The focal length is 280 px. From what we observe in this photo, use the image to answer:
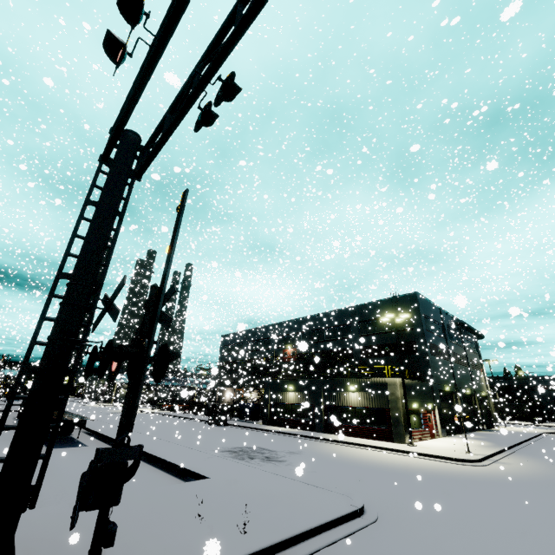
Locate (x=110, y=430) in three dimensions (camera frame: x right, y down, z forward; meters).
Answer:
(-13.78, 12.63, 22.91)

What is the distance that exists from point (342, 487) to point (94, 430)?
21263mm

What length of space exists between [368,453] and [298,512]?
42.7ft

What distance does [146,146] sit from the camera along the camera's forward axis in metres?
7.25

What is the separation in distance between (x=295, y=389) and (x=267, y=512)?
2446 centimetres

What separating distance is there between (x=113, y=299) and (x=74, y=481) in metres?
10.8

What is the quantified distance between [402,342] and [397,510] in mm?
23459

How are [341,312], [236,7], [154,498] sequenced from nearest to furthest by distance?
[236,7] → [154,498] → [341,312]

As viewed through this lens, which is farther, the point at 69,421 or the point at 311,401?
the point at 311,401

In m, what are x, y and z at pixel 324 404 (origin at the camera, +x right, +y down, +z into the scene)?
(4.76, 12.79, 27.94)

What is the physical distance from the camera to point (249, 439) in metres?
22.9

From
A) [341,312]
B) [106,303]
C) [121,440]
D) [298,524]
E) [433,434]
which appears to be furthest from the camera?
[341,312]

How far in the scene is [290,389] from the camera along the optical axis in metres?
31.6

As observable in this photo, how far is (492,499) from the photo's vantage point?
34.1 feet

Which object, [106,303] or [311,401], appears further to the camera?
[311,401]

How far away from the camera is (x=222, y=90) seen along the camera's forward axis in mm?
5215

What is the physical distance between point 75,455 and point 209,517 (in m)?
13.5

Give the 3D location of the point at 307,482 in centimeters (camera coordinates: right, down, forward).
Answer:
(113, 775, 1048)

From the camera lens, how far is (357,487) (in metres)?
11.1

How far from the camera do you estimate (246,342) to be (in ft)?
174

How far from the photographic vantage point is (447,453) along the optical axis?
59.8ft

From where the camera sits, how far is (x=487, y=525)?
8.04 m

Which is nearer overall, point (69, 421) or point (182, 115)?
point (182, 115)
